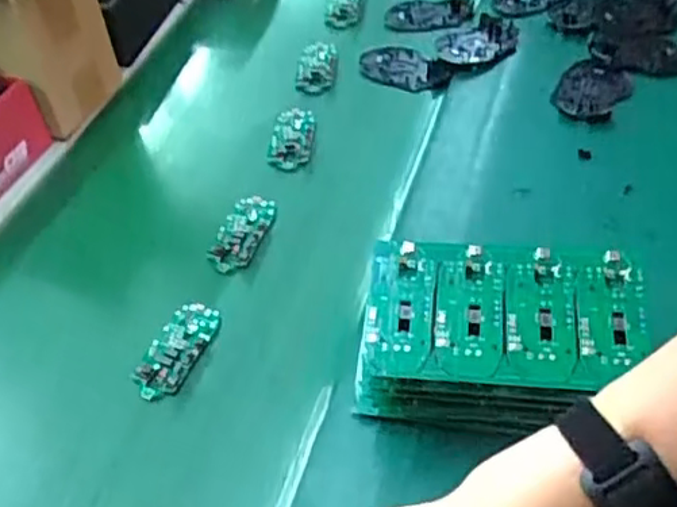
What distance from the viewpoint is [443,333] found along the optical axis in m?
0.532

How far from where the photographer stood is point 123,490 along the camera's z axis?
2.003 feet

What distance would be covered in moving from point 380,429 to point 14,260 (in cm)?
39.3

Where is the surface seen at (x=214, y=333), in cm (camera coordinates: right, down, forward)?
(-10.7, 6.9, 66.3)

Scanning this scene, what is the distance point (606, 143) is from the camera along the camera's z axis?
80.0cm

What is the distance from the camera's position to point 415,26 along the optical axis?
0.943m

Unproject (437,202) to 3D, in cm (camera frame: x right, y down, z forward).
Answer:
(9.6, -5.0, 75.3)

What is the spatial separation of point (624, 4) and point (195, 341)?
2.168 ft

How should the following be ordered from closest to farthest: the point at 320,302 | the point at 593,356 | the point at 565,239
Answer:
the point at 593,356 < the point at 565,239 < the point at 320,302

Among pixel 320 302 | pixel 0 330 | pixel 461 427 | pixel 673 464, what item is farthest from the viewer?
pixel 320 302

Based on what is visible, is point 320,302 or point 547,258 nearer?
point 547,258

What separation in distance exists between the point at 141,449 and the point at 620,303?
0.390m

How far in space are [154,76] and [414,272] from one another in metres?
0.547

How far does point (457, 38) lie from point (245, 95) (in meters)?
0.269

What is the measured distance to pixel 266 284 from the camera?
2.784ft

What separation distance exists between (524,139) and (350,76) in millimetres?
218

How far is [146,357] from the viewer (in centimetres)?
65.2

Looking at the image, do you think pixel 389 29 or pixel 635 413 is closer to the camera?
pixel 635 413

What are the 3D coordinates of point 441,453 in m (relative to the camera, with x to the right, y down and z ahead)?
(0.076, 0.149, 0.577)

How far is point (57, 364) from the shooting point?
0.663 meters

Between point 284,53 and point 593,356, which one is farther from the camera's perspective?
point 284,53

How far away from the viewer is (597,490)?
0.350 metres

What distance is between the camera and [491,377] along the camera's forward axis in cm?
51.3
